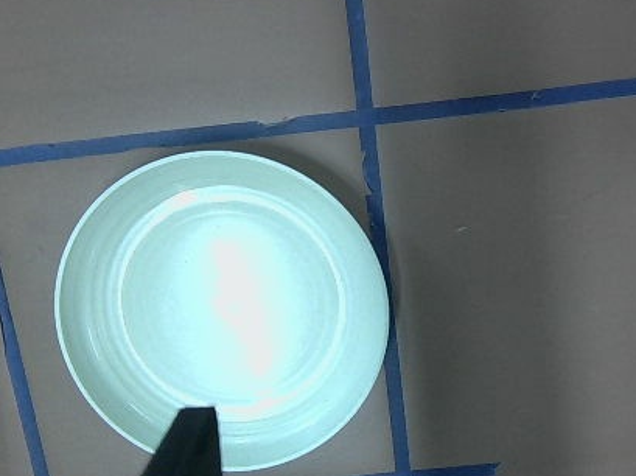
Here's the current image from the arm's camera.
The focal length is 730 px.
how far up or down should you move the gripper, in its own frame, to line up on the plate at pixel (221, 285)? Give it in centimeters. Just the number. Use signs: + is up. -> -4.3
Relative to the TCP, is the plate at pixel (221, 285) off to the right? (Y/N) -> N
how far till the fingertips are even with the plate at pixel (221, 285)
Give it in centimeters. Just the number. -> 28.1
